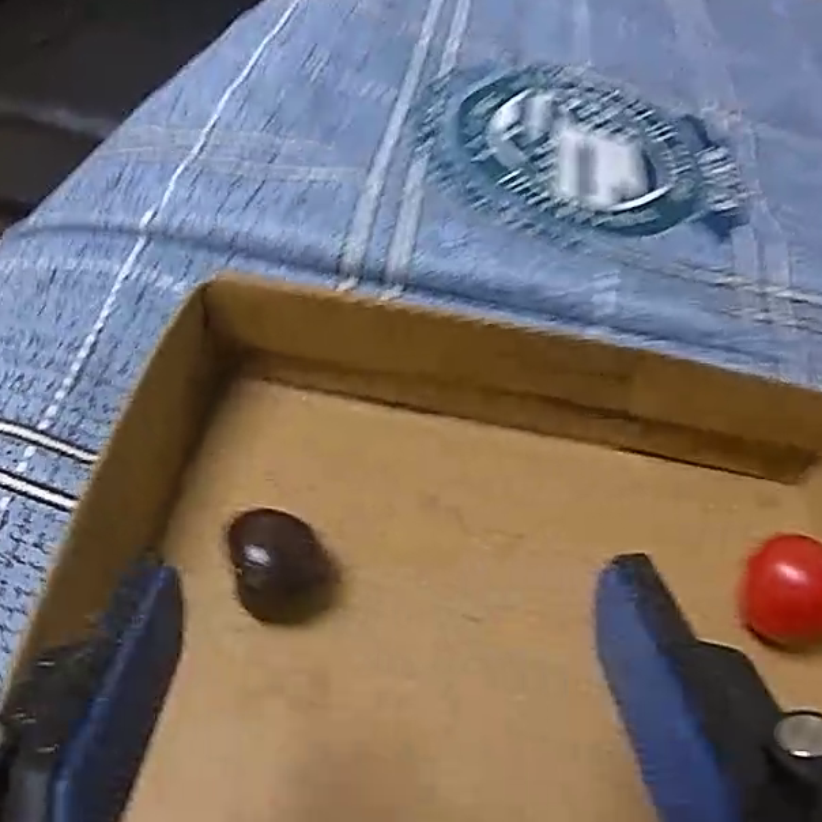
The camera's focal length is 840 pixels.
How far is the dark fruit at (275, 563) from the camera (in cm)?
19.7
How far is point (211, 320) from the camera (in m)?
0.232
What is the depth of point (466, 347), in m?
0.234
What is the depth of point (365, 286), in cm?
27.3
